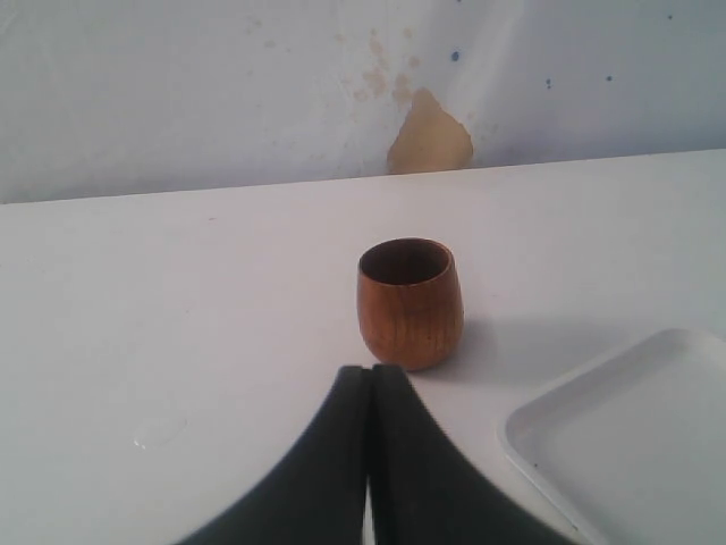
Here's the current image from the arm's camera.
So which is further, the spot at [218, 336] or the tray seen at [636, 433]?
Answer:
The spot at [218, 336]
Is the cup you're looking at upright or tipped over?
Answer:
Upright
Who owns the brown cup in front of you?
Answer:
I can't tell who owns the cup from this photo.
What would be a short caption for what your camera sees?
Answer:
Wooden cup and tray on a white table
